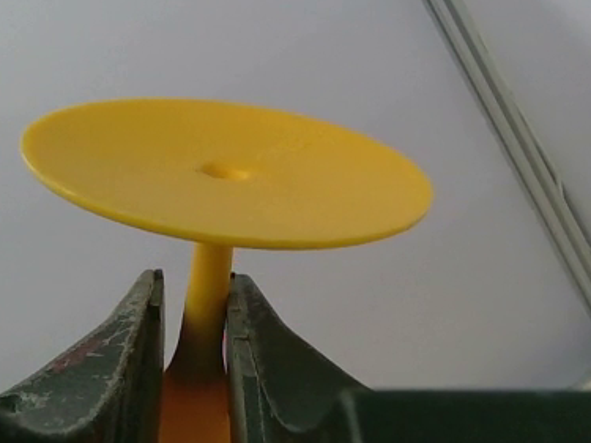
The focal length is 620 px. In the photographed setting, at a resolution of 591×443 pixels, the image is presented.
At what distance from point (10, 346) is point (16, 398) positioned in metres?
0.710

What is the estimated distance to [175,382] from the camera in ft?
0.412

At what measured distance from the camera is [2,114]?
0.673m

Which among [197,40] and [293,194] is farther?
[197,40]

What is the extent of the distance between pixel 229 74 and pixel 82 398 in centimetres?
70.4

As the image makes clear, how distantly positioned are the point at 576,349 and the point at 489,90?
39.7 cm

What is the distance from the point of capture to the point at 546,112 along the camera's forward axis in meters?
0.812

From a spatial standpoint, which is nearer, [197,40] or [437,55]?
[197,40]

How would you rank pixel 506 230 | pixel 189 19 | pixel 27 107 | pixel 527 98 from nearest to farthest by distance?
1. pixel 27 107
2. pixel 189 19
3. pixel 527 98
4. pixel 506 230

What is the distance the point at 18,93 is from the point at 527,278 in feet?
2.348

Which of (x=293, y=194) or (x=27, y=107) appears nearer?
(x=293, y=194)

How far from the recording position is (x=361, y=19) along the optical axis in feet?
2.594

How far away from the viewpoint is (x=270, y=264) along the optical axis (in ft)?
2.598

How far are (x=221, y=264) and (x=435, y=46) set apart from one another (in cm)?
76.7

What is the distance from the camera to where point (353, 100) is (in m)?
0.800

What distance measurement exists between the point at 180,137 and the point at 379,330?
2.429 feet

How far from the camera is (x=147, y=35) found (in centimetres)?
71.3

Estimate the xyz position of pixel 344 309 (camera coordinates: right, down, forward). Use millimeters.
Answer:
(62, 115, 829)

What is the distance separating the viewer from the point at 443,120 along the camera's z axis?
841 mm

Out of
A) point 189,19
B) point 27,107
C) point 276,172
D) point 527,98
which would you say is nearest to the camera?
point 276,172

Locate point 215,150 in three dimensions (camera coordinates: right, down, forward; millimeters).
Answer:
(-18, -16, 135)

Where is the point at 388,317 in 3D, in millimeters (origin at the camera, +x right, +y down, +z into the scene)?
(121, 128, 849)

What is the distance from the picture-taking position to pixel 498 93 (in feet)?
2.753
